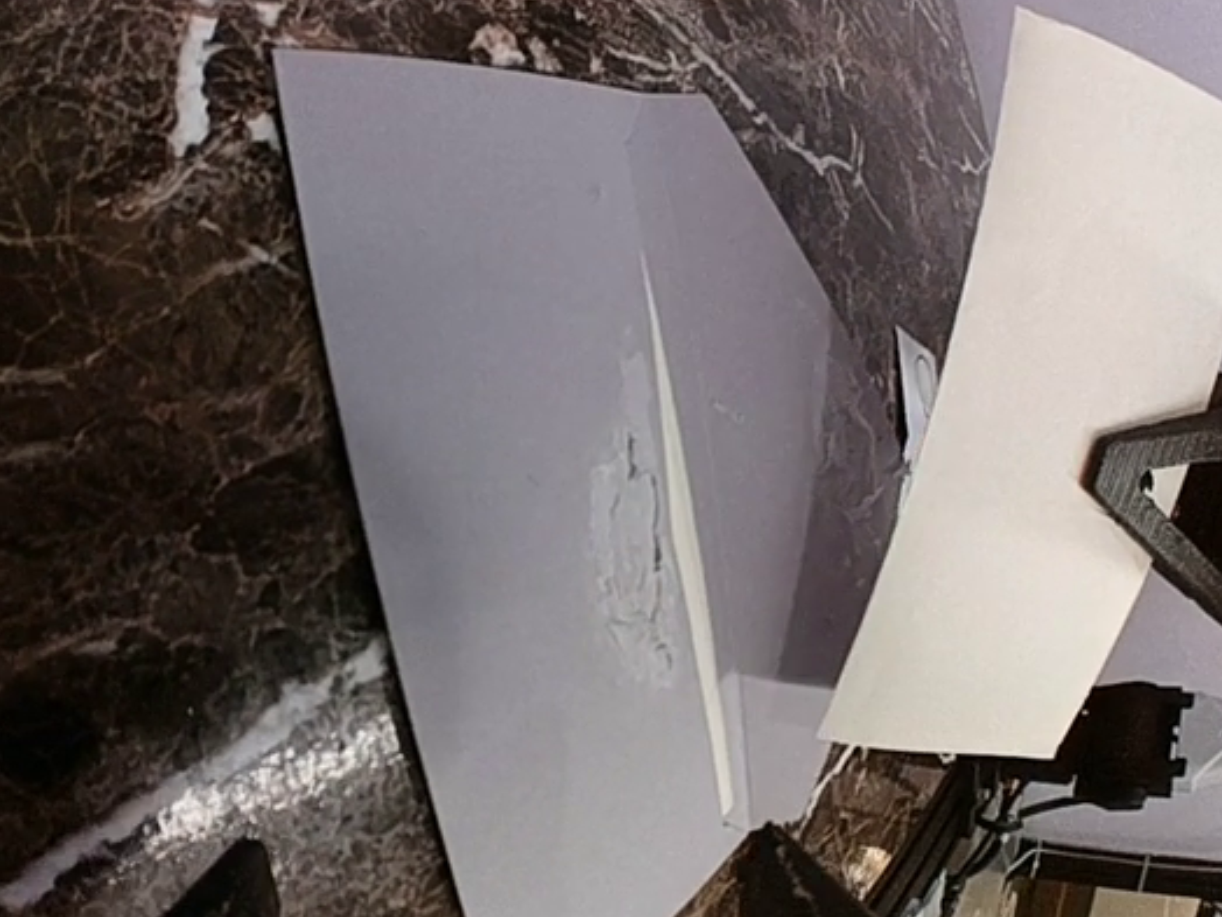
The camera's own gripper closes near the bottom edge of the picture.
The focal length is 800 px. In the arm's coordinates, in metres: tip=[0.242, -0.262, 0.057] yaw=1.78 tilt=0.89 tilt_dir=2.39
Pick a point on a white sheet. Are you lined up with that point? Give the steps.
White sheet: at (1122, 199)
Spot straight below the gripper: (319, 786)
Offset right in the image: about 0.134 m
Offset up in the image: about 0.112 m
Image right, in the arm's axes = (cos(yaw), sin(yaw)) = (cos(1.78), sin(1.78)) = (-0.208, 0.978)
Image up, in the arm's axes = (-sin(yaw), cos(yaw)) = (-0.978, -0.208)
Move = offset right * image right + offset up * image up = 0.134 * (-0.208, 0.978) + 0.112 * (-0.978, -0.208) = (-0.137, 0.108) m
Target = tip + move = (0.242, -0.262) + (-0.137, 0.108) = (0.105, -0.154) m
Length of the move = sqrt((-0.137)^2 + 0.108^2) = 0.174 m
Lined up (within 0.02 m)? 0.174 >= 0.02, so no
